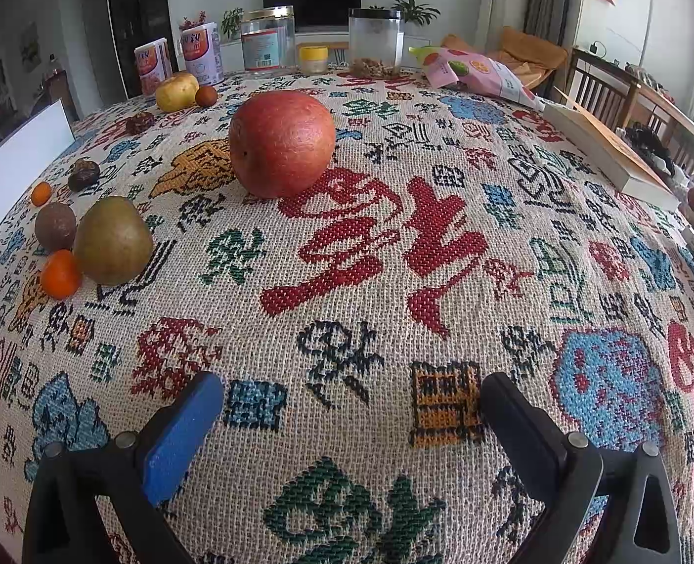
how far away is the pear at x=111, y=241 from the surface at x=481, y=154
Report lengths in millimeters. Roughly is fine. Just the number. 248
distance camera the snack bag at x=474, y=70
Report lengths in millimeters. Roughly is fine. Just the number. 327
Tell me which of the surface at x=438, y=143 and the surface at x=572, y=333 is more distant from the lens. surface at x=438, y=143
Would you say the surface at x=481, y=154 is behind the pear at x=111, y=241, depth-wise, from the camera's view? yes
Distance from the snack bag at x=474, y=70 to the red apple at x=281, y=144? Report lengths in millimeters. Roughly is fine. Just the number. 366
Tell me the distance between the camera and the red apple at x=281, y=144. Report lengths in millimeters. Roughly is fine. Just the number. 138
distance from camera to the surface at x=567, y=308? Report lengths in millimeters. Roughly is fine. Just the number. 131
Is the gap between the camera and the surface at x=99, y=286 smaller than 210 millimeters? yes
